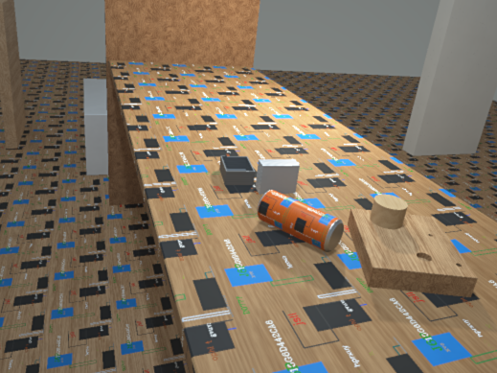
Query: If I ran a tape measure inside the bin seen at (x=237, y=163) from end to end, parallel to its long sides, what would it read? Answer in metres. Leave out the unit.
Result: 0.070
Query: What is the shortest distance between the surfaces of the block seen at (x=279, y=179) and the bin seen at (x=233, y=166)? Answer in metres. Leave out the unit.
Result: 0.009
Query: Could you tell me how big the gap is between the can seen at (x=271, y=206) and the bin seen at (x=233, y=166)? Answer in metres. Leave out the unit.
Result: 0.112
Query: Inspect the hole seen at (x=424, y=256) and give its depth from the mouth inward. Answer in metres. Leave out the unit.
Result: 0.008
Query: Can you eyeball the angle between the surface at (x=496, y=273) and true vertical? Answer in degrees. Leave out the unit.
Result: 90
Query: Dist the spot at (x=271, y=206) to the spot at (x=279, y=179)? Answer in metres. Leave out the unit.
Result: 0.133
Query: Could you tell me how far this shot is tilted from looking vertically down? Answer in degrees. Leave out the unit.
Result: 64
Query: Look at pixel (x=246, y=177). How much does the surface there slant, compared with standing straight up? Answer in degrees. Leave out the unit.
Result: 0
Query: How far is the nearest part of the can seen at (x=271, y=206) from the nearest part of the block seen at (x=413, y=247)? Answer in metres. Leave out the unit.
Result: 0.023
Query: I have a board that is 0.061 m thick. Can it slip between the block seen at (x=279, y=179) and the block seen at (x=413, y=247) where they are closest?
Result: yes
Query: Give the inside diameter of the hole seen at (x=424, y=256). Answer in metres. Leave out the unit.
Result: 0.021
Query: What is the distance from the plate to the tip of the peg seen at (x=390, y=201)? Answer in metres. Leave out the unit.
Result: 0.035
